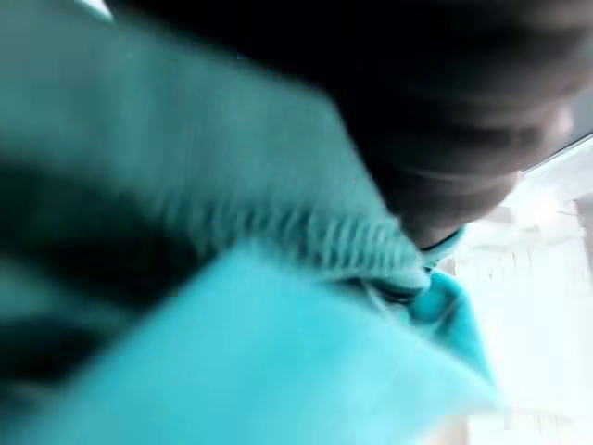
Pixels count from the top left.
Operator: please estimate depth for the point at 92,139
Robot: 5.5 cm
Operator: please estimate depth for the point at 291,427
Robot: 6.4 cm
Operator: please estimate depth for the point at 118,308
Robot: 4.9 cm
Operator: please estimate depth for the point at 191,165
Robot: 6.2 cm
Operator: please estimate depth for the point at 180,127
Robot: 6.1 cm
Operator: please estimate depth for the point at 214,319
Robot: 5.1 cm
